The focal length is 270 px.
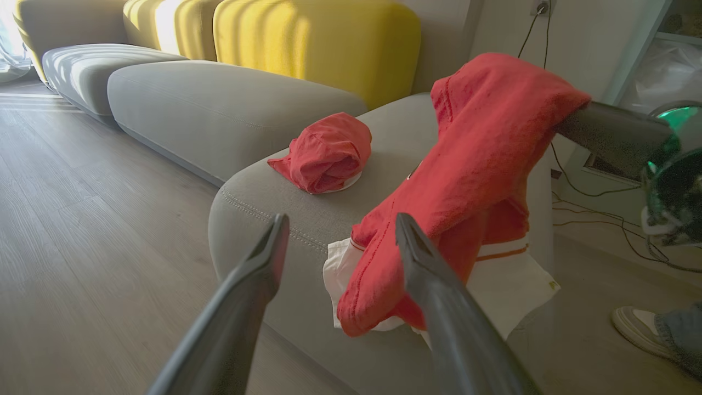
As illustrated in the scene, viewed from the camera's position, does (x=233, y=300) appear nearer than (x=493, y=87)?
Yes

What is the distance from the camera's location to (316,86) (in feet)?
3.43

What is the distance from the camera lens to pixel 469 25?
1093 millimetres

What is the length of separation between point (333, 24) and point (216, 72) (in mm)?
518

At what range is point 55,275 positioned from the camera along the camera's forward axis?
668 mm

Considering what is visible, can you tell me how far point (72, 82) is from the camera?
4.658 ft

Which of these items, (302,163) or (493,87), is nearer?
(493,87)

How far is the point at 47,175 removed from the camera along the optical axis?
1053 millimetres

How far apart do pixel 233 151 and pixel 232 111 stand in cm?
11.8

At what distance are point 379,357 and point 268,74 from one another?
114.2 cm

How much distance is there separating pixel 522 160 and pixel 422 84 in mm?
1232

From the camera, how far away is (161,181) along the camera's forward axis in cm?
106.8

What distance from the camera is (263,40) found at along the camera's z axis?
1.29m

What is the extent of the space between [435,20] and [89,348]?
1501 millimetres

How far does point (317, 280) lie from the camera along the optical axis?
366mm

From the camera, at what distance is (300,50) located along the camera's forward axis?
46.67 inches

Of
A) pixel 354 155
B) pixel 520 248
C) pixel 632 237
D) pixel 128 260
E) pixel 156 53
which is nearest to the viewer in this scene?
pixel 520 248

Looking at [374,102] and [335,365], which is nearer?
[335,365]

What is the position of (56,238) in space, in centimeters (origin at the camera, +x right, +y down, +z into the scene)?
(-88.7, 14.9, 77.3)

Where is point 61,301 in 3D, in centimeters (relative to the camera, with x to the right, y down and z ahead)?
(-69.1, 27.0, 60.8)

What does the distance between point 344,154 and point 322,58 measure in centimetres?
93.7

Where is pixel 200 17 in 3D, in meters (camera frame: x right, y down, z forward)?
(-0.849, -0.987, 1.501)

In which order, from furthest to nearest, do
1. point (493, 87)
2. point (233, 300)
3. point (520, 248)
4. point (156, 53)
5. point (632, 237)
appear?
point (156, 53) → point (632, 237) → point (520, 248) → point (493, 87) → point (233, 300)
